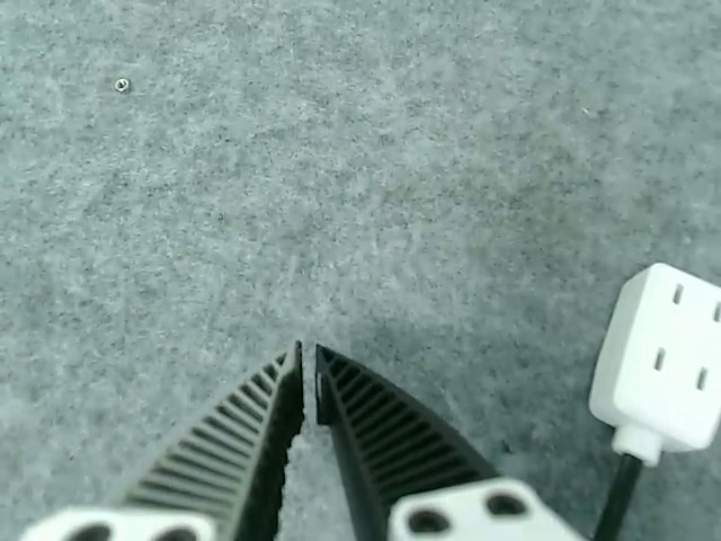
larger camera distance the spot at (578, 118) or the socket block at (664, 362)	spot at (578, 118)
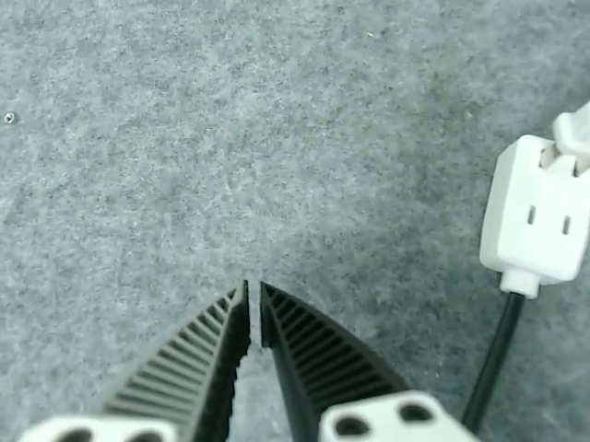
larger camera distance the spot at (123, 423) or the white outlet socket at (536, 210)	white outlet socket at (536, 210)
